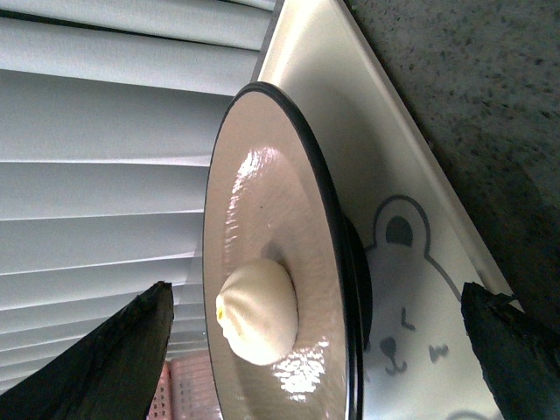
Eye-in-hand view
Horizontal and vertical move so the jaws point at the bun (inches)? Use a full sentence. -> To center the bun on the tool axis, the gripper moves 0.7in left and 2.5in down.
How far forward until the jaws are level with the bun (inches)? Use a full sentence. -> Along the tool axis, the bun sits beyond the tool tip by 2.2in.
